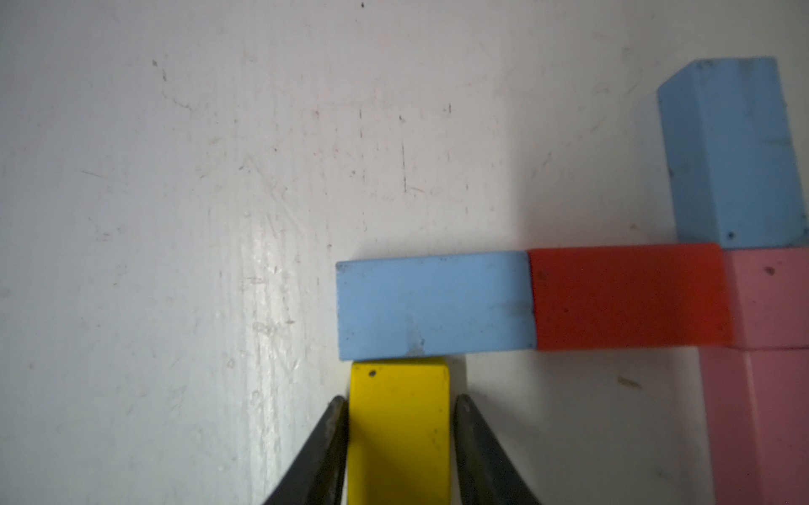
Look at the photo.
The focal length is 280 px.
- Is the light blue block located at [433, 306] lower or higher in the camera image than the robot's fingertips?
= higher
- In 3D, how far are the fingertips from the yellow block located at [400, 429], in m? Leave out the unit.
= 0.011
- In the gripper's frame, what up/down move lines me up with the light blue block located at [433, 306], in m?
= up by 0.033
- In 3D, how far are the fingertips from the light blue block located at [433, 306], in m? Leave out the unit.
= 0.036
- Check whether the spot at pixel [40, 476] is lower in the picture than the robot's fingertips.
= yes
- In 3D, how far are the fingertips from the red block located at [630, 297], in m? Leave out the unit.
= 0.080
